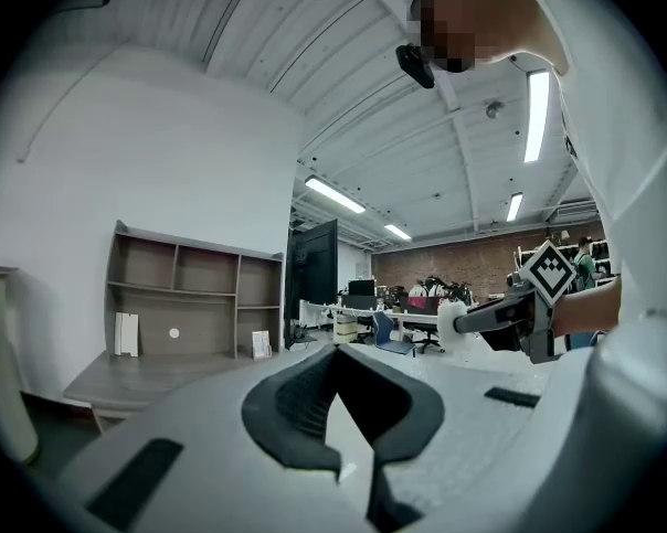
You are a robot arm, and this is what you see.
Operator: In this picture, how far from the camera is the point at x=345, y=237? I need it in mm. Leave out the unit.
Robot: 4500
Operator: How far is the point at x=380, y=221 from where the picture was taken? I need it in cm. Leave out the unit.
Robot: 379.3
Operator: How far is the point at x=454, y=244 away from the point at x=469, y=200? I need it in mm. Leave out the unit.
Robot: 1832
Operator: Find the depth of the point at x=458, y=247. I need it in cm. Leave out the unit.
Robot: 421.4
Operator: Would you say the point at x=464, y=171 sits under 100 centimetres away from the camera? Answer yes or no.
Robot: no
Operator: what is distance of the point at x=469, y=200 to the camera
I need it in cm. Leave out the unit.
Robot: 278.5
